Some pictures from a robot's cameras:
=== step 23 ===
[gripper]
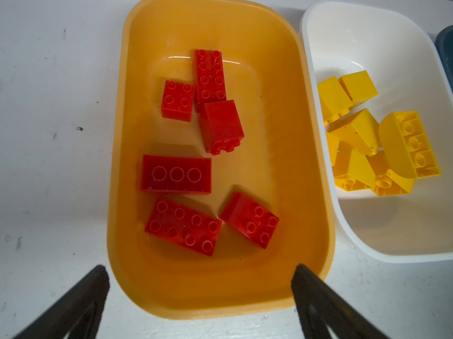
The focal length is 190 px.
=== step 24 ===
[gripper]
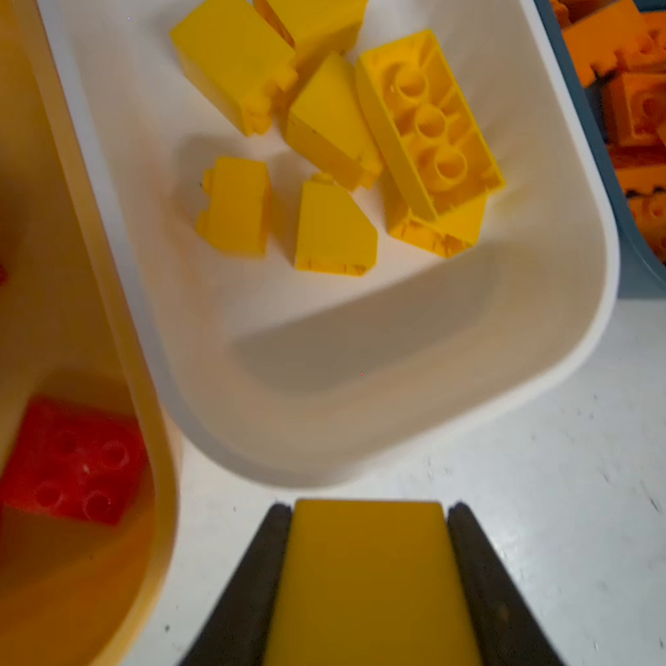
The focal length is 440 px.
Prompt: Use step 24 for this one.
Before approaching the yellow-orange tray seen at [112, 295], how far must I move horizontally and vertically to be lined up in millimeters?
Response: 72 mm left, 26 mm up

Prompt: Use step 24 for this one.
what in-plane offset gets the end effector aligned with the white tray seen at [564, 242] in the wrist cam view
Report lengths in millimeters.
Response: 79 mm right, 19 mm up

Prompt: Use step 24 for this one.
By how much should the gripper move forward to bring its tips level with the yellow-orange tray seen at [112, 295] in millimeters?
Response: Around 47 mm

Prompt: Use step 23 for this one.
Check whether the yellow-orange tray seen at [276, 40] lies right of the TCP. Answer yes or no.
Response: Yes

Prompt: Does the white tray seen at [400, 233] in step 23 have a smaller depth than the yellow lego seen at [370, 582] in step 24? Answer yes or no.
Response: No

